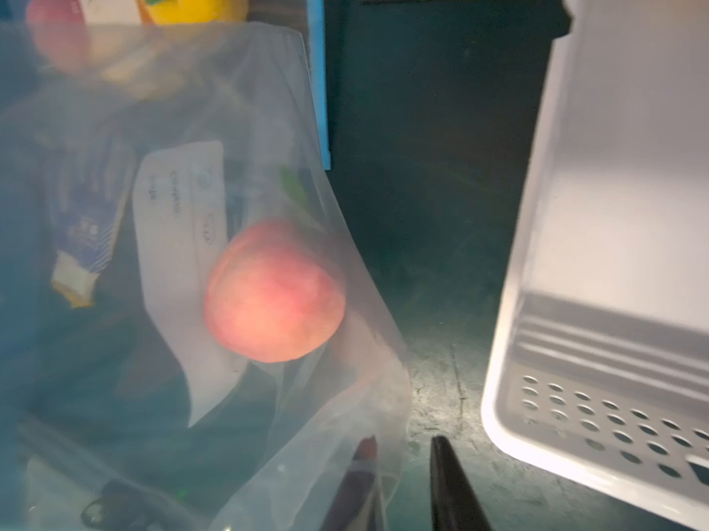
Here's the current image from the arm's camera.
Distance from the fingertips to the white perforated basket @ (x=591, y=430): 118 millimetres.
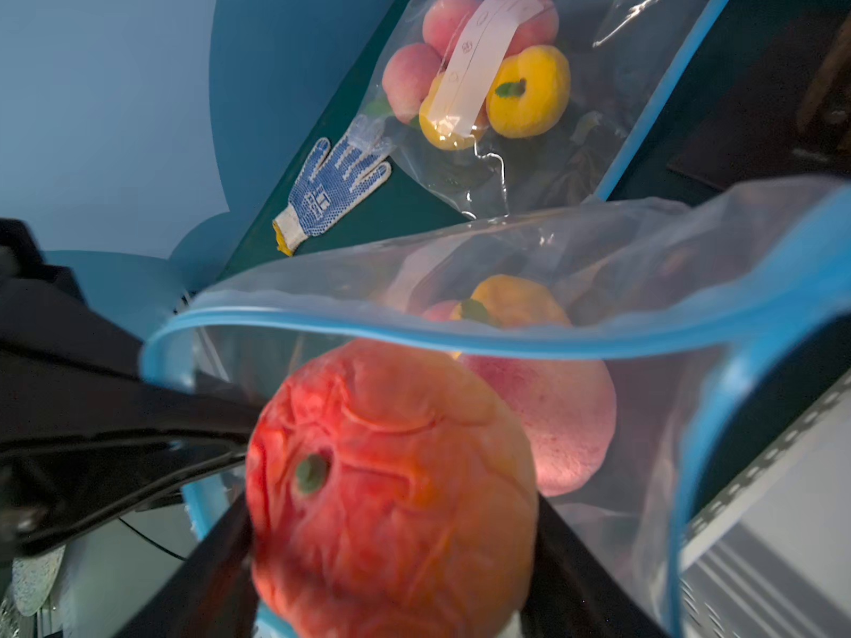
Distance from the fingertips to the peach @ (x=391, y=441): 36 millimetres.
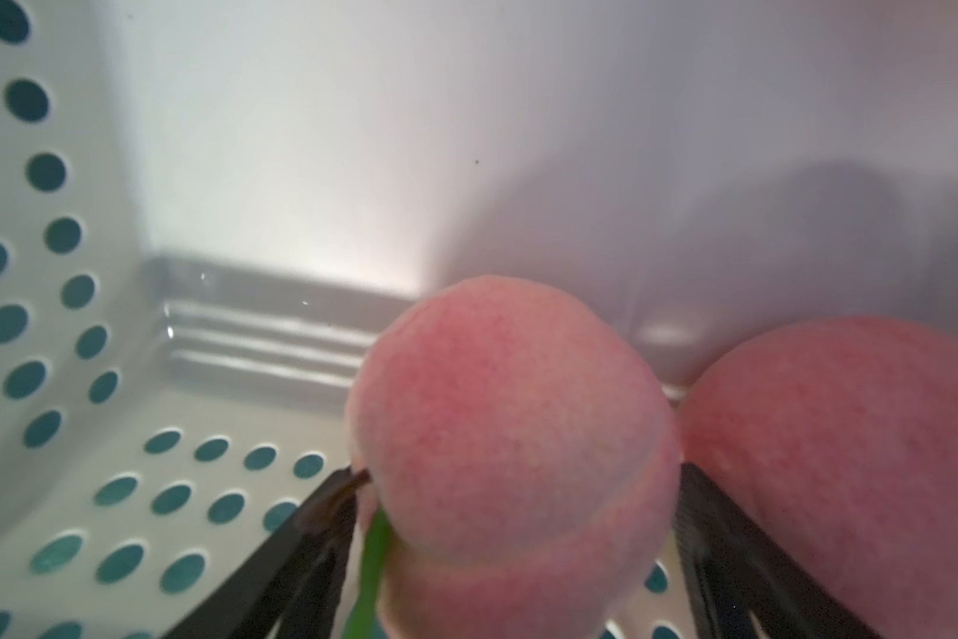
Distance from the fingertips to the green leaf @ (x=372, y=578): 32 millimetres.
